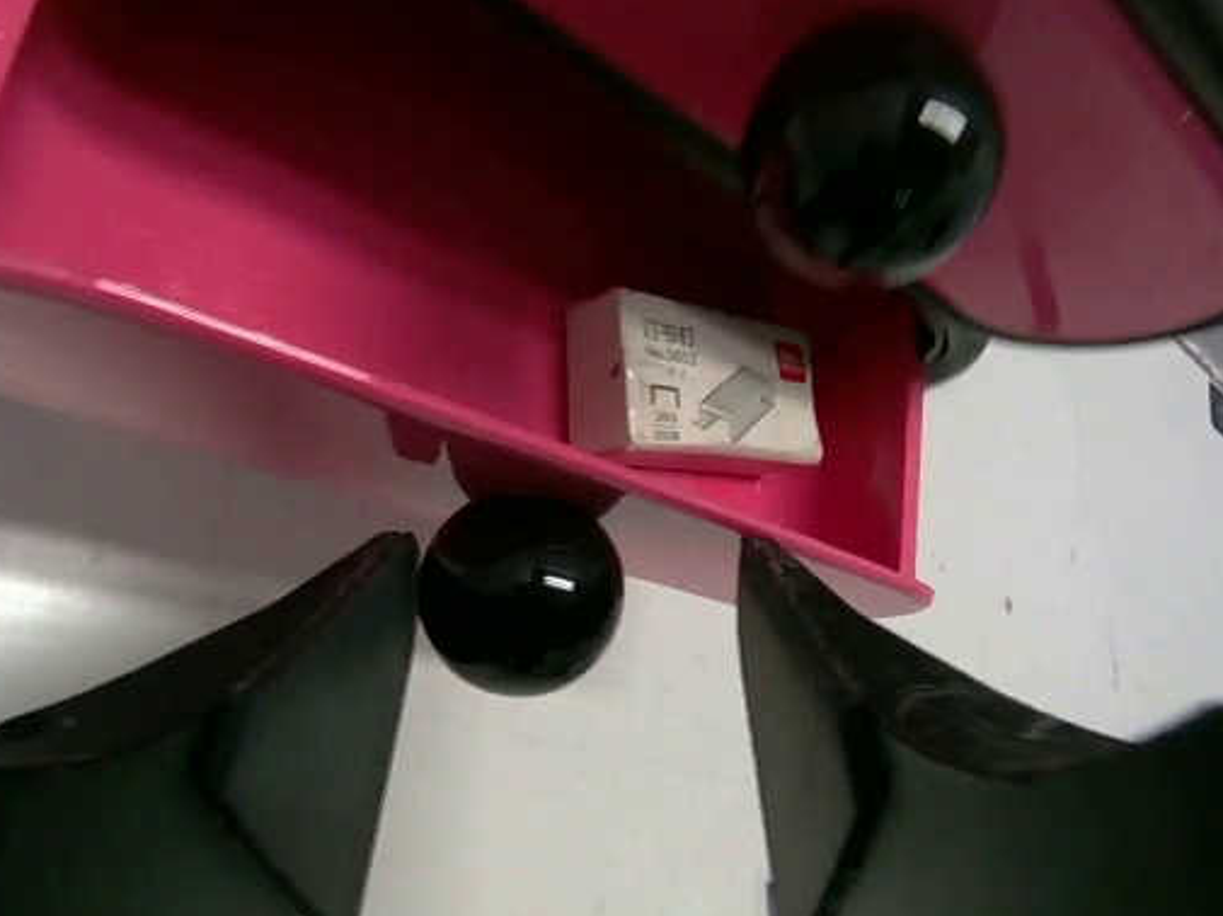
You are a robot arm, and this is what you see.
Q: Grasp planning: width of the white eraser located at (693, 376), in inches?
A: around 1.2 inches
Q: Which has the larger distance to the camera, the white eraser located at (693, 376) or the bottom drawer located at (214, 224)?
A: the white eraser
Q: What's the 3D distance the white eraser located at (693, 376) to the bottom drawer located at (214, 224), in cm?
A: around 8.7 centimeters
